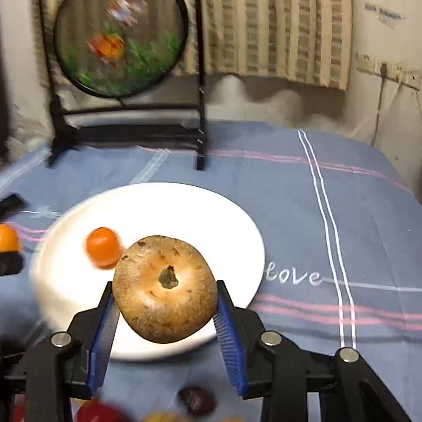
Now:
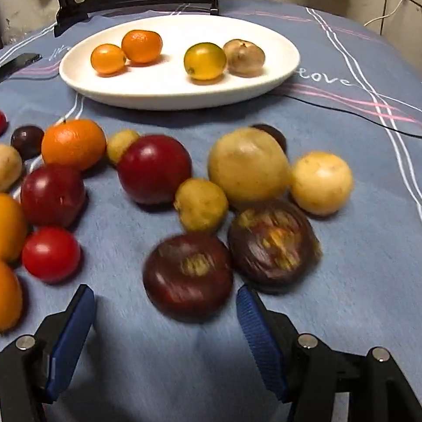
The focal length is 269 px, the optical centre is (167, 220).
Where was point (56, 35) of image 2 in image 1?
[50, 166]
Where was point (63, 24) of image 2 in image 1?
[57, 153]
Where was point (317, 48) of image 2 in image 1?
[296, 218]
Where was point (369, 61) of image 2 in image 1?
[354, 220]
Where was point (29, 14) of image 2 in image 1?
[37, 106]
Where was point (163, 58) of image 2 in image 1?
hidden
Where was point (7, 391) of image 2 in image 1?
on the gripper
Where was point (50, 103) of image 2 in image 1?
[30, 295]
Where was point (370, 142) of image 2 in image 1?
hidden
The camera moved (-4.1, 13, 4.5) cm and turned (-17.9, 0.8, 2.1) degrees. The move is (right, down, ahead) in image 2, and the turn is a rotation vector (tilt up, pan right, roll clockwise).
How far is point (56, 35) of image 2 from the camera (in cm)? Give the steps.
Match in image 1: (50, 166)
Lens distortion: too large to triangulate
Estimated depth ≈ 44.6 cm
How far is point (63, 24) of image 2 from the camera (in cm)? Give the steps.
Match in image 1: (57, 153)
Lens distortion: too large to triangulate
Estimated depth ≈ 45.4 cm
